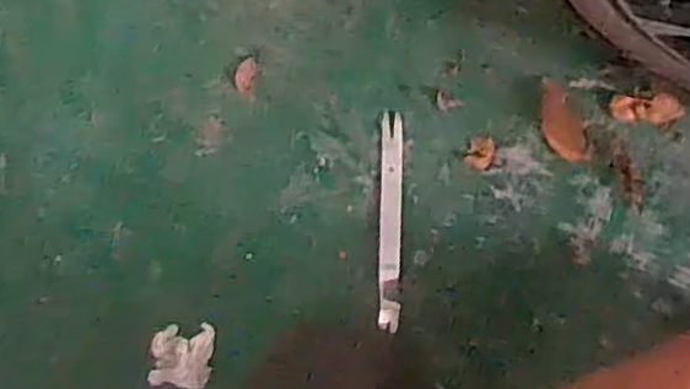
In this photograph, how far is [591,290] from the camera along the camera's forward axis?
2.708 ft

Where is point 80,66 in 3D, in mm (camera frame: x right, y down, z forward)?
(-315, -152, 965)

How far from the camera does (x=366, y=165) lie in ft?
2.896

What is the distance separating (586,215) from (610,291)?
80 mm

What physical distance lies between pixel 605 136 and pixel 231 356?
17.98 inches

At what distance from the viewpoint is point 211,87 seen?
0.935m

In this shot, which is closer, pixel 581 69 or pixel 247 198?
pixel 581 69

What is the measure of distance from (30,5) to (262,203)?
1.253 feet

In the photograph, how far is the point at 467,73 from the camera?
2.822 ft

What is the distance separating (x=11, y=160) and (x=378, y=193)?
452 mm

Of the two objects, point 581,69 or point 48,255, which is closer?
point 581,69

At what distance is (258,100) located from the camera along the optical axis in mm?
922

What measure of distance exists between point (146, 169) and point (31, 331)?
0.232 metres

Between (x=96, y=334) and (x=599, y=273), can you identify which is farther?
(x=96, y=334)

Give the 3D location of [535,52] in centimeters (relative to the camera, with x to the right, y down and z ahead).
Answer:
(19.8, -14.7, 83.9)

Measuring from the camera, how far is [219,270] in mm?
906

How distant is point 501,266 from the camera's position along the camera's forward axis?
2.775 ft

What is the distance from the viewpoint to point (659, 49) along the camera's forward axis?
0.640 metres

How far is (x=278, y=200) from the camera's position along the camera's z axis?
0.904m

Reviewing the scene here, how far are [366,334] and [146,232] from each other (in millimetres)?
281

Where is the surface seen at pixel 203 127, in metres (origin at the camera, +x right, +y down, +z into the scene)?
(-0.164, -0.078, 0.937)
